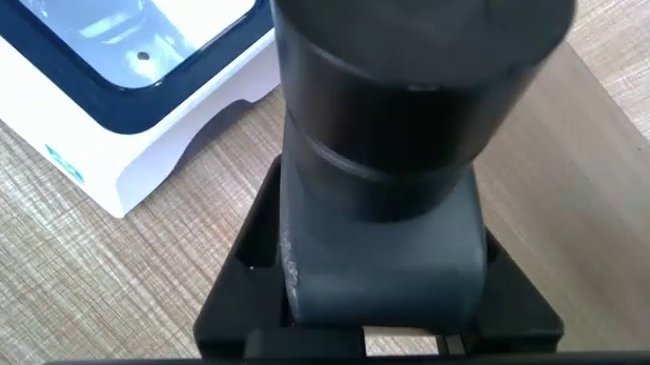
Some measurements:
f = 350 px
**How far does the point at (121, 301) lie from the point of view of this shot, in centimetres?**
~14.3 centimetres

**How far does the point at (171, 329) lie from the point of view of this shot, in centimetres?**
~14.8 centimetres

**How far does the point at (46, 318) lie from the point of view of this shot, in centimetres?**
~13.2 centimetres

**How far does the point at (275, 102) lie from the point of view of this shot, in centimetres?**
~18.8 centimetres

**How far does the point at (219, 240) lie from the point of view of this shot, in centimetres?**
~16.5 centimetres

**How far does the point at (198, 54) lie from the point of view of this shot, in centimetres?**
~13.7 centimetres

